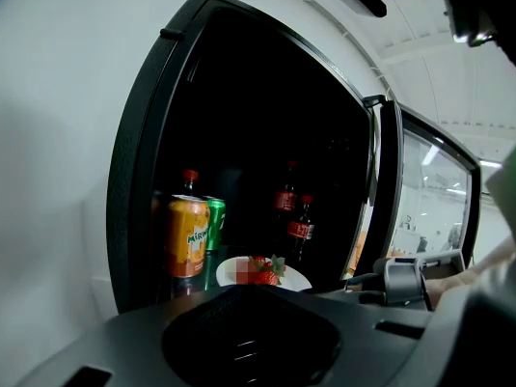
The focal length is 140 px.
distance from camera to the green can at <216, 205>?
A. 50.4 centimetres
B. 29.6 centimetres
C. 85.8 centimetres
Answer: B
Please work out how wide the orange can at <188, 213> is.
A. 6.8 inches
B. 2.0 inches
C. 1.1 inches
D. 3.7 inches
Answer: B
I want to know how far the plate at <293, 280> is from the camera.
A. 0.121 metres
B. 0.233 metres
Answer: B
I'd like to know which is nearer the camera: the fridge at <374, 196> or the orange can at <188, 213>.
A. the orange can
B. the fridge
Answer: A
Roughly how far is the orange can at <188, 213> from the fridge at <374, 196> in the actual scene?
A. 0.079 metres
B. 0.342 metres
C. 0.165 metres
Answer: B
